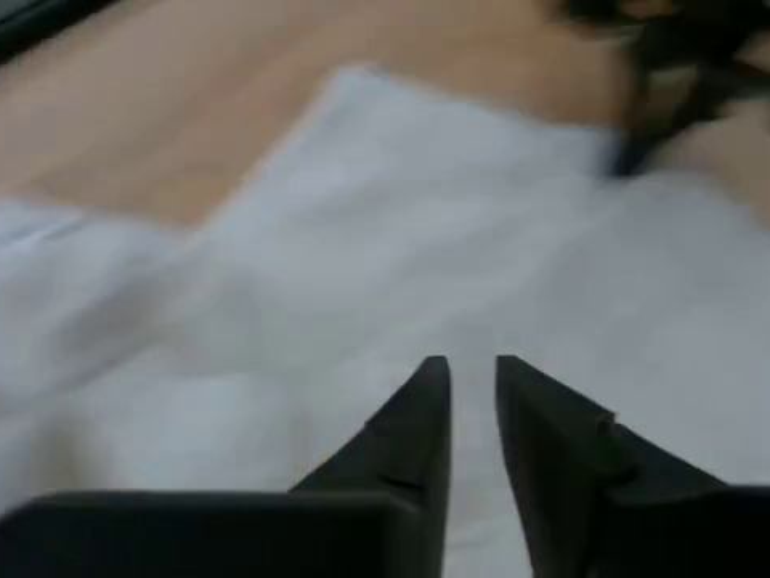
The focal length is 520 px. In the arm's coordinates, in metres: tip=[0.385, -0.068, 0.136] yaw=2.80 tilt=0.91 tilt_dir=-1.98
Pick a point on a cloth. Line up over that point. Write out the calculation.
Cloth: at (427, 233)
Spot straight below the gripper: (417, 511)
Error right in the image ~ 0.006 m
Error up in the image ~ 0.157 m
Image right, in the arm's axes = (cos(yaw), sin(yaw)) = (cos(2.80), sin(2.80)) = (-0.942, 0.335)
Image up, in the arm's axes = (-sin(yaw), cos(yaw)) = (-0.335, -0.942)
Move = error right * image right + error up * image up = 0.006 * (-0.942, 0.335) + 0.157 * (-0.335, -0.942) = (-0.058, -0.146) m
Target = tip + move = (0.385, -0.068) + (-0.058, -0.146) = (0.327, -0.214) m
Distance to move = sqrt((-0.058)**2 + (-0.146)**2) = 0.157 m
Already lined up (within 0.02 m)? 0.157 >= 0.02, so no
